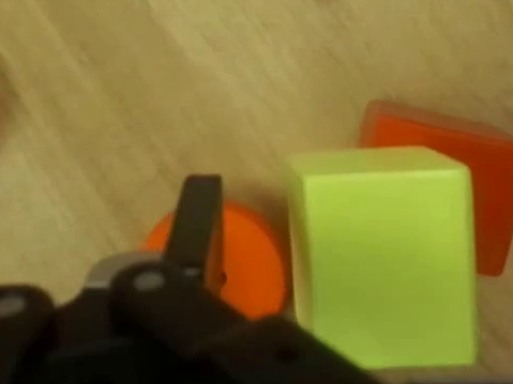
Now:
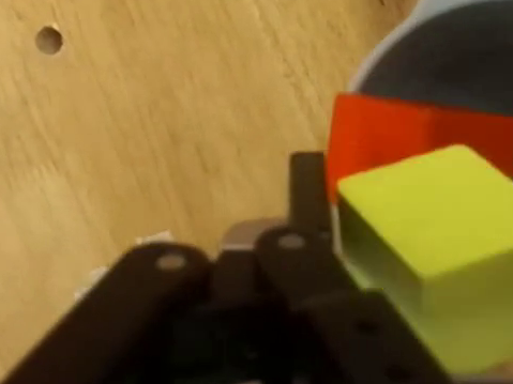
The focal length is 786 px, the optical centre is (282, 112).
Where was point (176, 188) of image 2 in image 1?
out of view
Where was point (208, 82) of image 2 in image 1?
out of view
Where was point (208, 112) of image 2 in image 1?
out of view
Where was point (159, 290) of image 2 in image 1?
on the gripper
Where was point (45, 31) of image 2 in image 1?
out of view
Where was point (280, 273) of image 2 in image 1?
on the gripper
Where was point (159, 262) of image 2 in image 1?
on the gripper
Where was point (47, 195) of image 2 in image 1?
out of view
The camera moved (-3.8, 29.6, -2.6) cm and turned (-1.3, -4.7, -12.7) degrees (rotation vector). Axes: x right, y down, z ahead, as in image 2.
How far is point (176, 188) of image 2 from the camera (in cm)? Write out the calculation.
Same point in image 1: out of view, so can't triangulate
Estimated depth ≈ 26.3 cm
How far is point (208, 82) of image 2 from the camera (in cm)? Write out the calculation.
Same point in image 1: out of view, so can't triangulate
Estimated depth ≈ 25.8 cm
